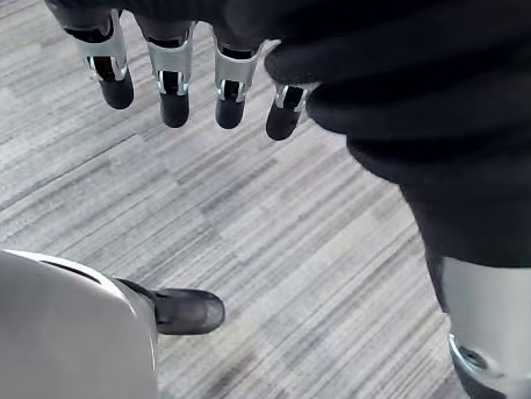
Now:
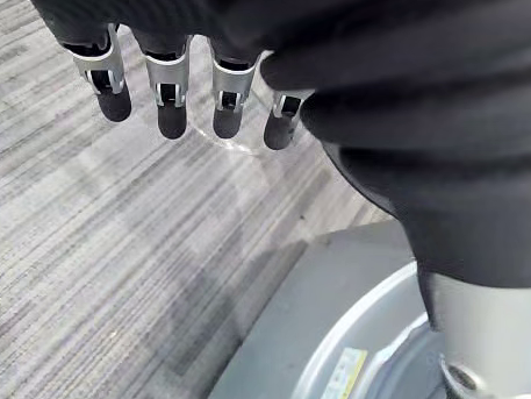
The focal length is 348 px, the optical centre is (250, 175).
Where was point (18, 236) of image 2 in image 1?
[273, 325]
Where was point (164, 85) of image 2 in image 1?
on the gripper
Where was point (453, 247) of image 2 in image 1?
on the gripper
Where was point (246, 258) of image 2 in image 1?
hidden
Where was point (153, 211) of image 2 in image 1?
[384, 310]
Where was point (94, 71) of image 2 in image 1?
on the gripper
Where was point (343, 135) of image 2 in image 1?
on the gripper
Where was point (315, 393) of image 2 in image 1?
out of view
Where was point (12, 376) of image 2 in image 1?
out of view
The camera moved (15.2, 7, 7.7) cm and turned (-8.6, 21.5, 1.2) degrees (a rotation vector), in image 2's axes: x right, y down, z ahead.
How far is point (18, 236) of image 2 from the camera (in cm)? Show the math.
Same point in image 1: (273, 325)
Lens distortion: small
With the camera's turn undone = (273, 325) rotated by (8.6, -21.5, -1.2) degrees = (144, 272)
Parallax in x = 144 - 18 = 126 px
Pixels from centre = 144 - 250 = -106 px
Depth = (focal length * move right - pixels from centre * move ahead) / parallax = (348 * 15.2 - (-106) * 7.7) / 126 = (5289.6 - (-816.2)) / 126 = 6105.8 / 126 = 48.5 cm
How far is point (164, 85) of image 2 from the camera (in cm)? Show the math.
Same point in image 1: it moves with the camera, so can't triangulate
Depth by eye ~ 16.3 cm
